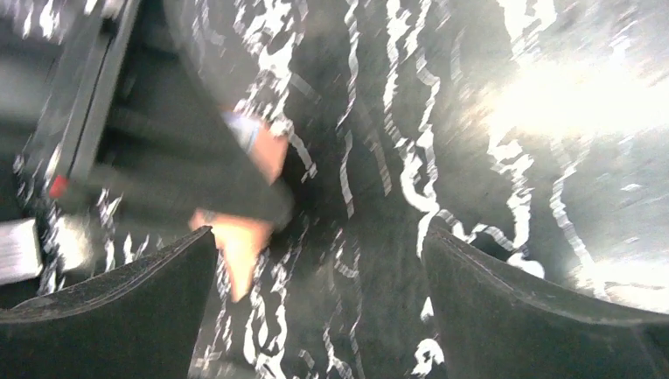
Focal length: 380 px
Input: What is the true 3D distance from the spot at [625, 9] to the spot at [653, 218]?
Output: 4 inches.
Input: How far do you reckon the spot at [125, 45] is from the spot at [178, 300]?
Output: 4 inches.
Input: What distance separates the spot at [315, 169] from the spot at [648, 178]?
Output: 7 inches.
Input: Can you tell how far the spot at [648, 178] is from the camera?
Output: 7 inches.
